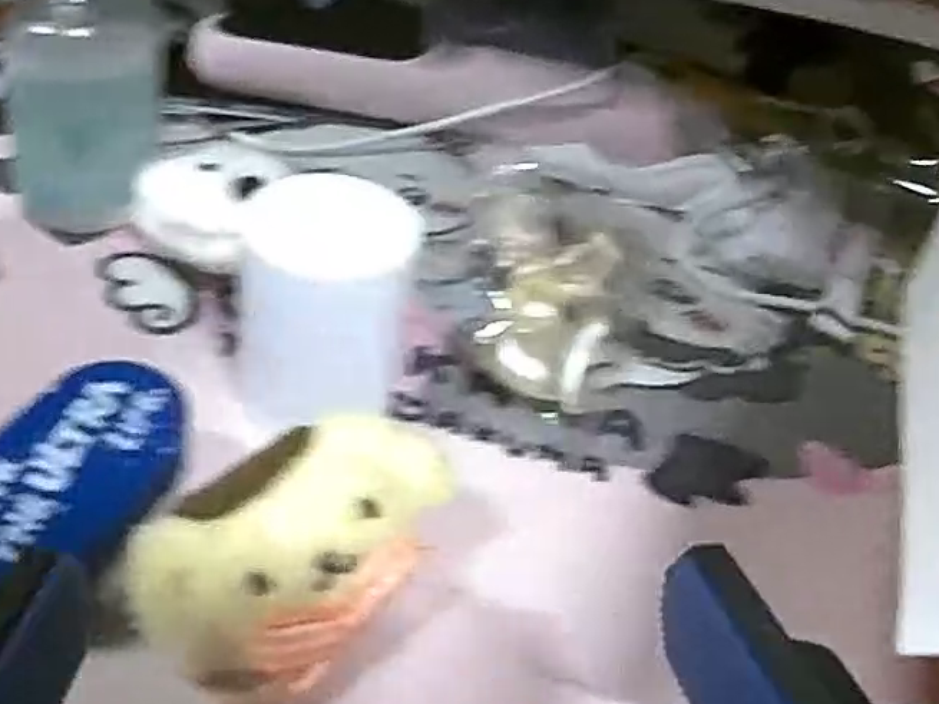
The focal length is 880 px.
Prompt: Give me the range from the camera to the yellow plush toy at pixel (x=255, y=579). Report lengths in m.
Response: 0.151 m.

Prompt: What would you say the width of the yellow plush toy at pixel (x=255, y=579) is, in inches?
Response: Looks like 1.5 in.

